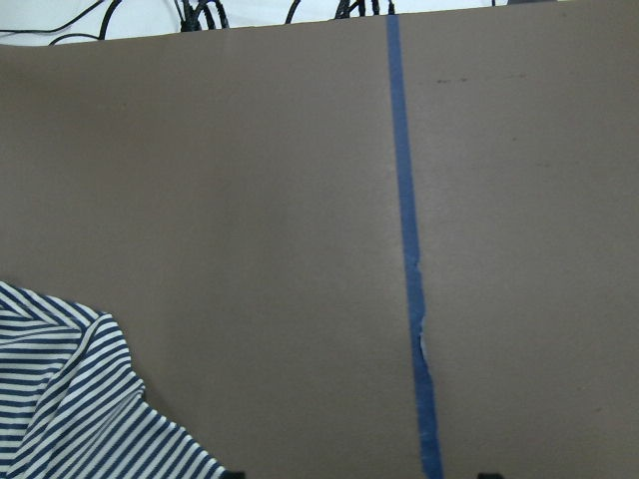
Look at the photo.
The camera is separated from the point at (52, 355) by 27.8 centimeters.
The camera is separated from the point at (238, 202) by 31.7 centimeters.
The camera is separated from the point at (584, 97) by 32.7 centimeters.
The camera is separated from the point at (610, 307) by 25.9 centimeters.
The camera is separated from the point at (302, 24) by 39.2 centimeters.
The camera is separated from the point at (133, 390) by 26.1 centimeters.
